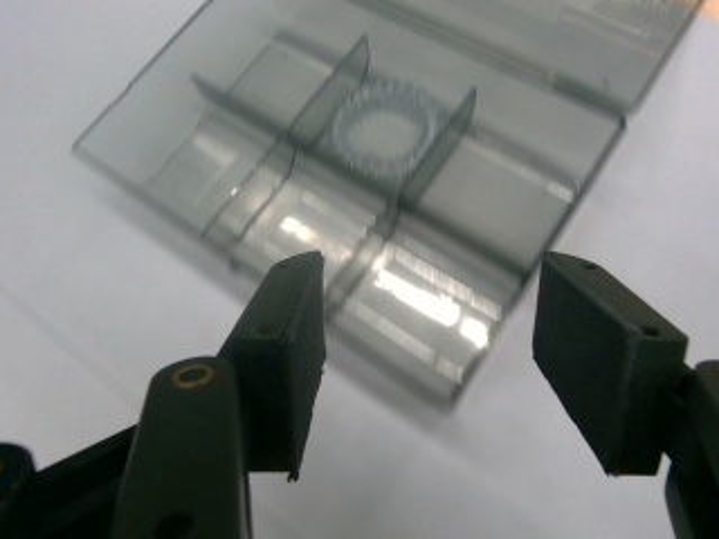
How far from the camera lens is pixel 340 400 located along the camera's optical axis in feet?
0.655

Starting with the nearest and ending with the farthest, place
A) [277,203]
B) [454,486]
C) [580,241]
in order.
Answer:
[454,486], [580,241], [277,203]

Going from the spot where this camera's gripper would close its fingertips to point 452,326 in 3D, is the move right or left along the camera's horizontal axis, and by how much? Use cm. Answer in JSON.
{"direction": "right", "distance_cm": 2.4}

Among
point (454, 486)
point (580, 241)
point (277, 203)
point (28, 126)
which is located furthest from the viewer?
point (28, 126)

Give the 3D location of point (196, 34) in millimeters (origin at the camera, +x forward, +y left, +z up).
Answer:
(271, 89, 129)

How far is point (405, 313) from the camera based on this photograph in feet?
0.674

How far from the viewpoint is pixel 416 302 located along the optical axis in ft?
0.675

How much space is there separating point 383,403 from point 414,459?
25 mm

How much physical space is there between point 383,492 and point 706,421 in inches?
5.82

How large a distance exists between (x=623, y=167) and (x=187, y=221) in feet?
0.663

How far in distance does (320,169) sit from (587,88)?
0.435 feet

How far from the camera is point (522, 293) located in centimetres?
20.1

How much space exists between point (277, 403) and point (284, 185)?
0.170m

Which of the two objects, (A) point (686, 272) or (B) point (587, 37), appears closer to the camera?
(A) point (686, 272)

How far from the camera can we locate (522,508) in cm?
17.7

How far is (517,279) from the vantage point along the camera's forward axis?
0.202 meters

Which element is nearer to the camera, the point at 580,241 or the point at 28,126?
the point at 580,241

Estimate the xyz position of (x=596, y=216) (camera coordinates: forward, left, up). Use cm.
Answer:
(20.7, -10.3, 2.3)

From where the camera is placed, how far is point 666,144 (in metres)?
0.212

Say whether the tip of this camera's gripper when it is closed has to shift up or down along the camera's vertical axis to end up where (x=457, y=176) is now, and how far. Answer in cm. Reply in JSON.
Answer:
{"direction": "up", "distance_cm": 4.9}

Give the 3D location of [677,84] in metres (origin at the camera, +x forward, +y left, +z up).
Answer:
(0.221, -0.150, 0.087)

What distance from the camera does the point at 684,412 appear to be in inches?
2.57

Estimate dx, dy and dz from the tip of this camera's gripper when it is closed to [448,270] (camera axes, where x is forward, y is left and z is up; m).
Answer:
(0.096, -0.023, 0.006)

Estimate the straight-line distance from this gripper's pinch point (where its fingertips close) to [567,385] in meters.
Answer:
0.037

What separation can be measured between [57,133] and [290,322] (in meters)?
0.253

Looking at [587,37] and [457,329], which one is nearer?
[457,329]

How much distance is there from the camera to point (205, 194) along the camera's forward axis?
239 millimetres
